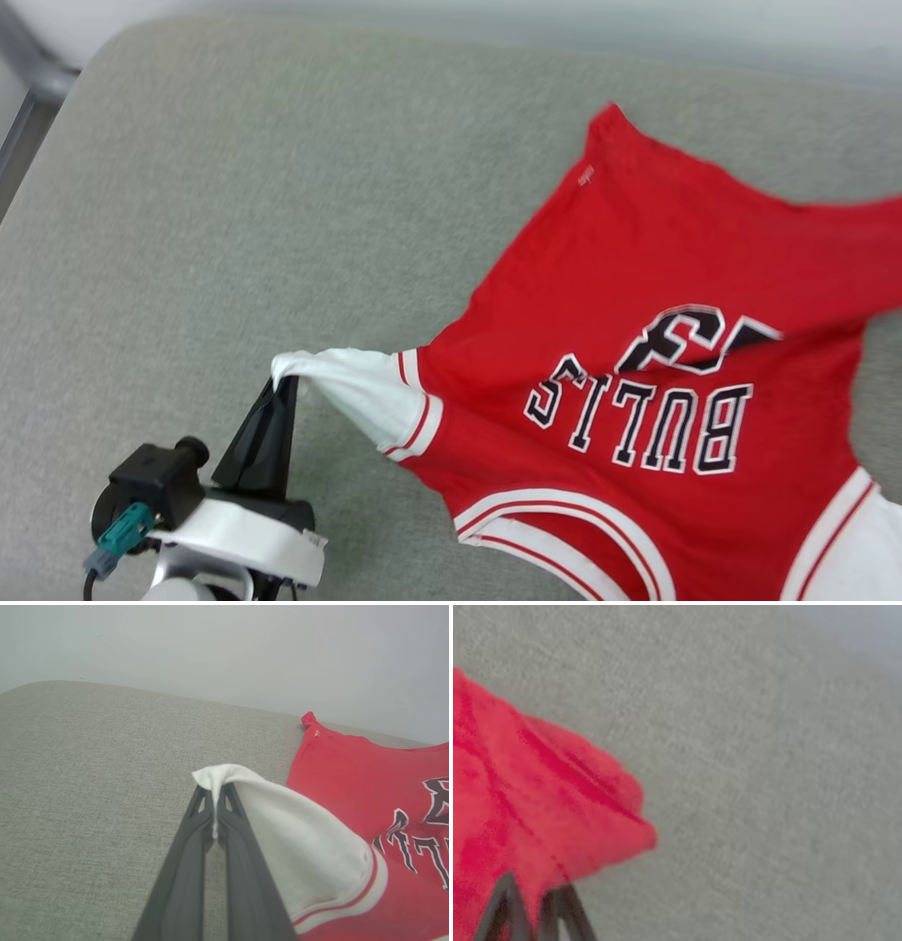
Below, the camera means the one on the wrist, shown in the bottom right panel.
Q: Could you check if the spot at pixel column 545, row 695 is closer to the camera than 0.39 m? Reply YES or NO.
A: YES
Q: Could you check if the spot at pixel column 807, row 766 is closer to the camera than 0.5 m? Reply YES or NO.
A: YES
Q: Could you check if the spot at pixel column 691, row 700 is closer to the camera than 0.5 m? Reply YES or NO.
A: YES
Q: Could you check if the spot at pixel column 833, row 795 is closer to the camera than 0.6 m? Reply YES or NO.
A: YES
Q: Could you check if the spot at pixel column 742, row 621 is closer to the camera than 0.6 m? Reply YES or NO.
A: YES
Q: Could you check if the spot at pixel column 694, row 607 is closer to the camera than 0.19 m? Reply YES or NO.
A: NO
